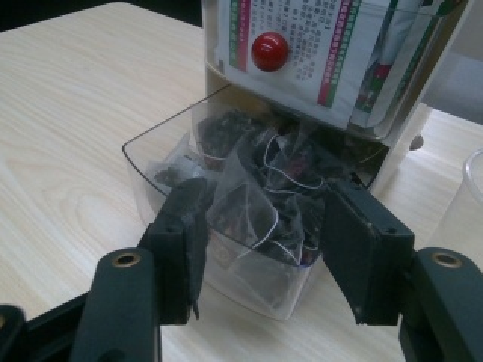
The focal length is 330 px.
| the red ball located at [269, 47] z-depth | 0.145m |
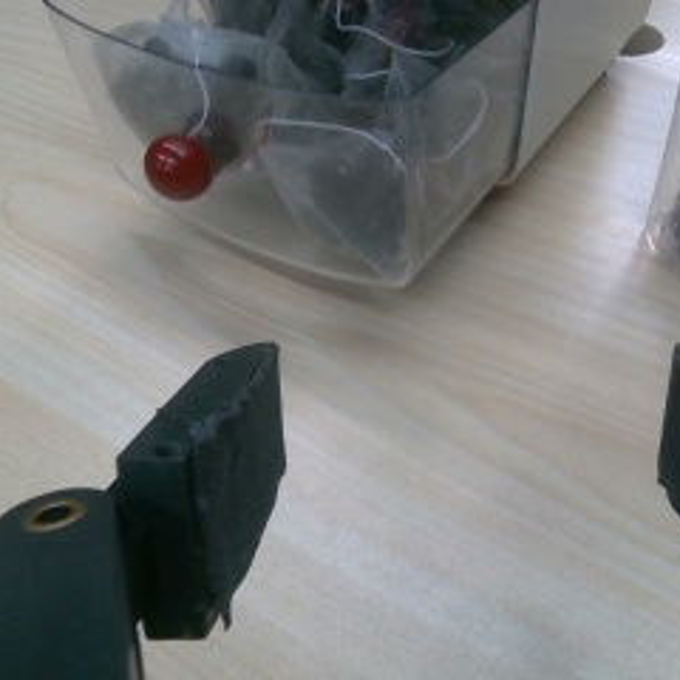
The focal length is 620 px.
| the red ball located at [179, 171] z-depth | 0.158m |
